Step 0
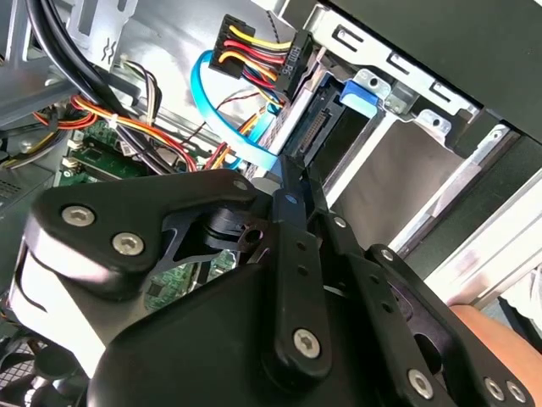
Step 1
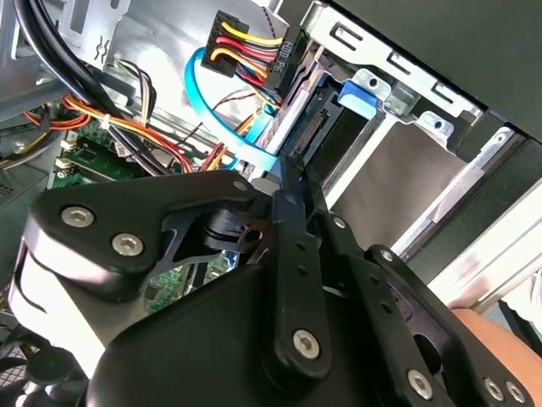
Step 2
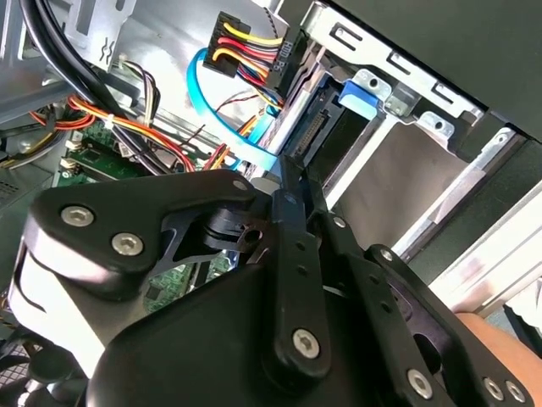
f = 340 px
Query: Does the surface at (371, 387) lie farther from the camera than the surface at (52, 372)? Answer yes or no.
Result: No.
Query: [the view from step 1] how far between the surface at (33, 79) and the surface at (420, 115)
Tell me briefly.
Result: roughly 24 cm
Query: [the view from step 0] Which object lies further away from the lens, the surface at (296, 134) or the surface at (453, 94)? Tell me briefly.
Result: The surface at (296, 134) is deeper.
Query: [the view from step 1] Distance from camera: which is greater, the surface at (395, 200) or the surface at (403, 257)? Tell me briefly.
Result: The more distant is the surface at (395, 200).
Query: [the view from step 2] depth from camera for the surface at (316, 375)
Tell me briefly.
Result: Maybe 6 cm.
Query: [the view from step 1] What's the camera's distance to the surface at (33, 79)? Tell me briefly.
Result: About 22 cm.
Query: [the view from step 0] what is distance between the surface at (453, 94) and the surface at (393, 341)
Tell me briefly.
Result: Close to 11 cm.
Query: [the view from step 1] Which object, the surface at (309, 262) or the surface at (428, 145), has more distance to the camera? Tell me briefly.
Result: the surface at (428, 145)
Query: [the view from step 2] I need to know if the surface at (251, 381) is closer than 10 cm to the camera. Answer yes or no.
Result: Yes.
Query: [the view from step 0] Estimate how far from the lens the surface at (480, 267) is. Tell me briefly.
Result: The depth is 40 cm.
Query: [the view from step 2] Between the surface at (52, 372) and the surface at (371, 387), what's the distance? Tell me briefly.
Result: Estimated: 35 cm.
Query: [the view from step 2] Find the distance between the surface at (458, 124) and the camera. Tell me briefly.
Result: The depth is 14 cm.
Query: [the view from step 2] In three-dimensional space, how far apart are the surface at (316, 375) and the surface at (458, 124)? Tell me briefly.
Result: Roughly 13 cm.
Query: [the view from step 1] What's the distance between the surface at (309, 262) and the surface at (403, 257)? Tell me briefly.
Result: Close to 10 cm.
